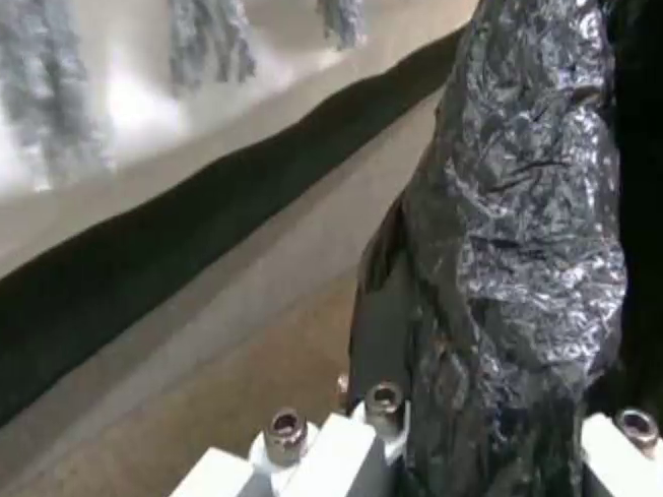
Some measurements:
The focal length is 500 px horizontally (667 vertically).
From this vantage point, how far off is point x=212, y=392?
17.9 in

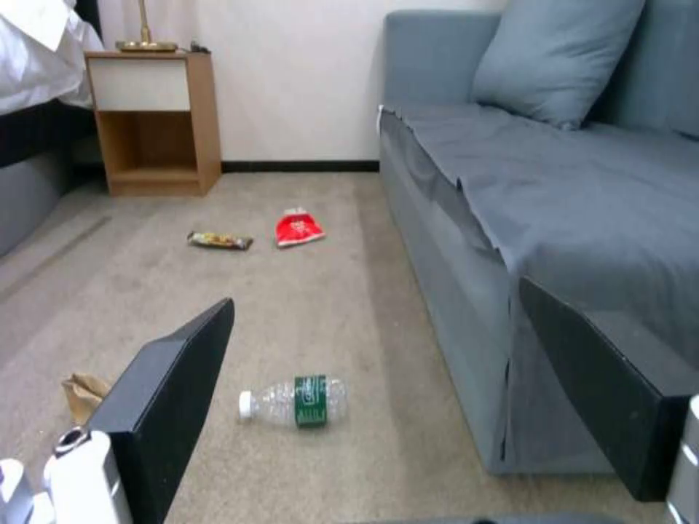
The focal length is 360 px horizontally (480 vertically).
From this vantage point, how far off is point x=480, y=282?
18.7 in

